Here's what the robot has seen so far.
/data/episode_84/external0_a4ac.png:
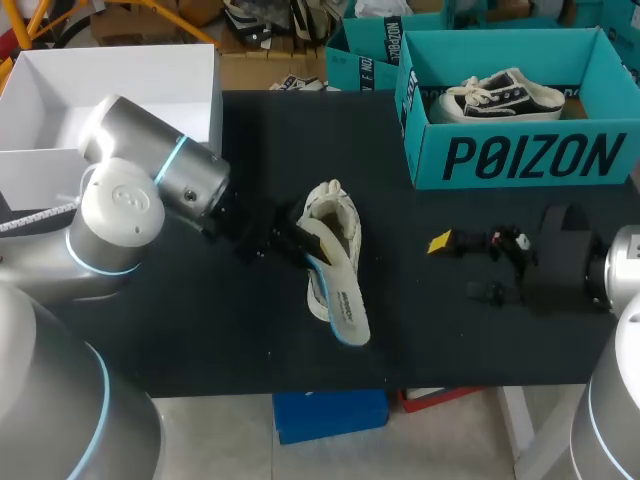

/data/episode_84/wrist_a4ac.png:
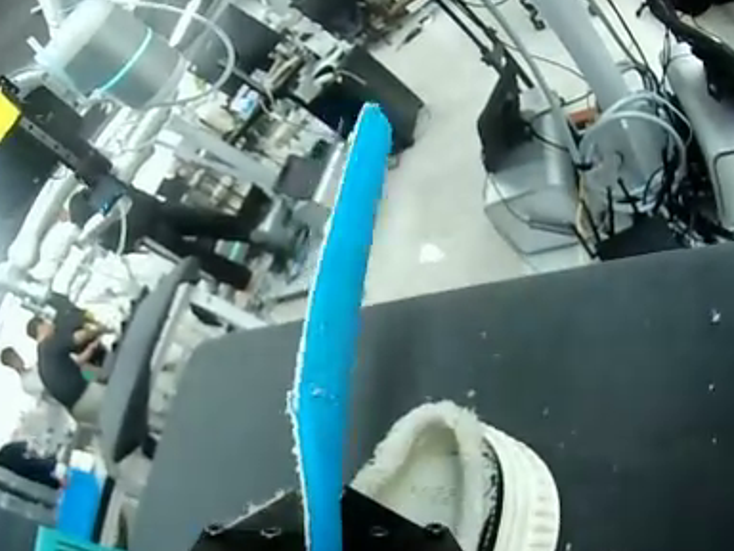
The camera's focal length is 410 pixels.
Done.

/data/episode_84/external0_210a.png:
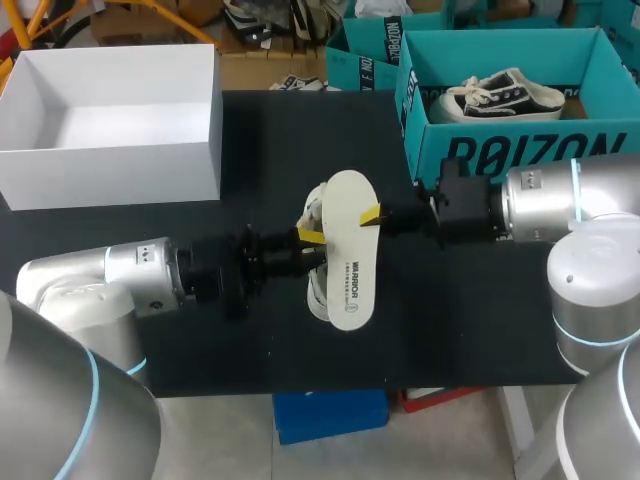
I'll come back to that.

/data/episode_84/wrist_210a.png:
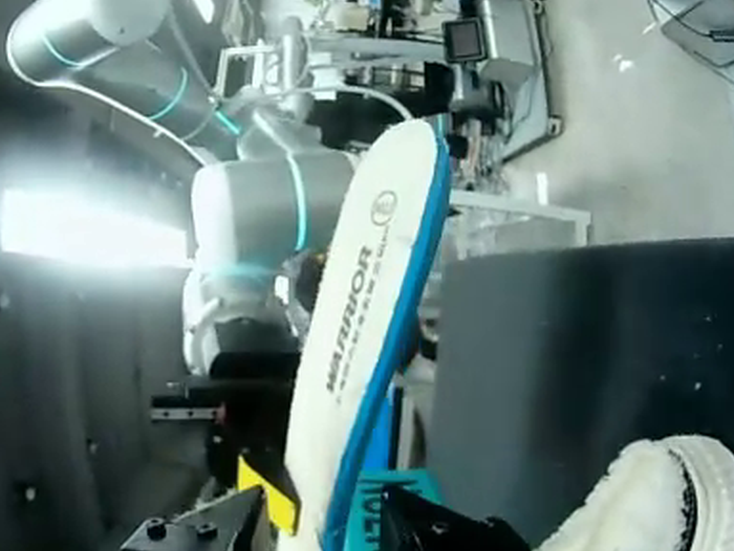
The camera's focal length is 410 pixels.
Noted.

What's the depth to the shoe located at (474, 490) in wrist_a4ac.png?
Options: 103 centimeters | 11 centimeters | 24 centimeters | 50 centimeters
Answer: 11 centimeters
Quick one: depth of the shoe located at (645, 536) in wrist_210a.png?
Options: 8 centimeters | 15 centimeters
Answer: 15 centimeters
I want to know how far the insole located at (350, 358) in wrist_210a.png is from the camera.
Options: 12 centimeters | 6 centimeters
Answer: 12 centimeters
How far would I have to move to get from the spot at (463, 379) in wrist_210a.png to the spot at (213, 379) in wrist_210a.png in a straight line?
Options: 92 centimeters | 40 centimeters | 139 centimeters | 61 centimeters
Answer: 40 centimeters
